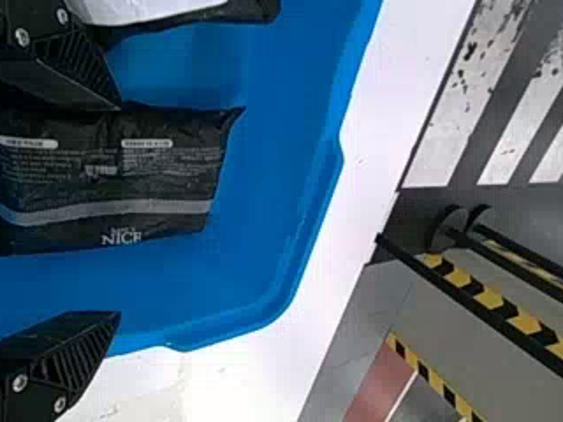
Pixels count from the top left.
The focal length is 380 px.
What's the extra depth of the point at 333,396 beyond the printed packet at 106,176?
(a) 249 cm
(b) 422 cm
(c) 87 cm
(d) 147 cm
a
